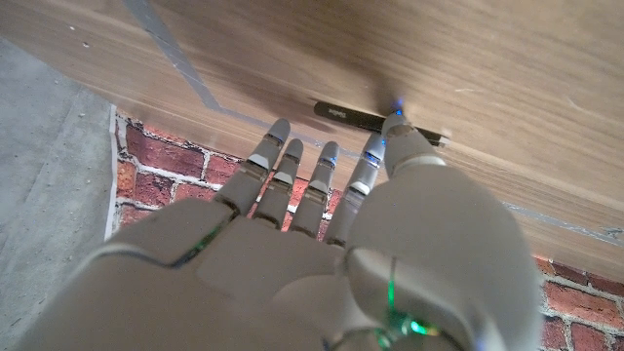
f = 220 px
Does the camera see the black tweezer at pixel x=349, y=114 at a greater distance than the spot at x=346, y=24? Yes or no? Yes
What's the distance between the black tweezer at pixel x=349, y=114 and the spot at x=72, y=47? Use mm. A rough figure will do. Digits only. 251
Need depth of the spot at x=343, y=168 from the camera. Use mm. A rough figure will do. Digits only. 298
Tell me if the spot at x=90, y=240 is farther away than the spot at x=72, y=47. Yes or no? Yes
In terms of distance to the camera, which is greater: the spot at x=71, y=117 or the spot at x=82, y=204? spot at x=82, y=204
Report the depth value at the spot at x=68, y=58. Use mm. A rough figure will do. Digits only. 217
